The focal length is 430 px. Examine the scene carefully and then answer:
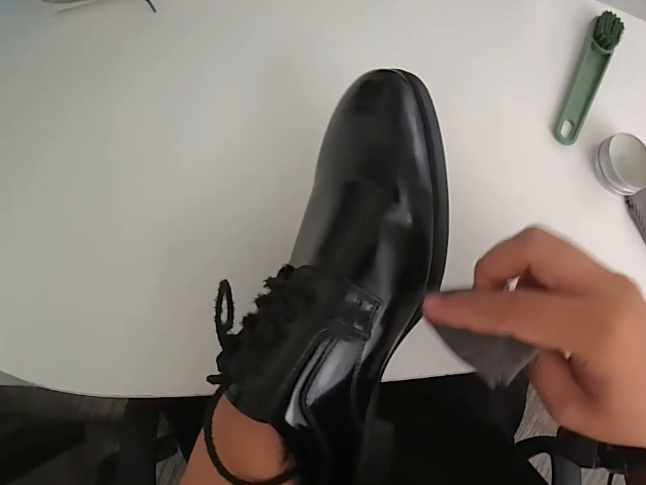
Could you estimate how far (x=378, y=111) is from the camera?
0.722 feet

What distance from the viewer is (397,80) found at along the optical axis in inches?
8.65

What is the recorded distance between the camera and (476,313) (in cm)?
17.9

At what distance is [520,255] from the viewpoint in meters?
0.176

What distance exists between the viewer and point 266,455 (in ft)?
0.657

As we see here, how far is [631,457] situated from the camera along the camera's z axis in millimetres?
182

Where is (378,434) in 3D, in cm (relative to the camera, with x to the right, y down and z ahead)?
(3.2, 12.3, 25.4)

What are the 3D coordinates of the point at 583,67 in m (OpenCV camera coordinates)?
(0.239, -0.186, 0.338)

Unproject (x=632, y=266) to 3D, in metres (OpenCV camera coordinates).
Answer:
(0.278, 0.013, 0.313)

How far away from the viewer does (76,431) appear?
91.9 cm

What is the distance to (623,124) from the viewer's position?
330mm

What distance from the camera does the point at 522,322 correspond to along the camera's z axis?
161 millimetres

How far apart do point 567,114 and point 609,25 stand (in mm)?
133
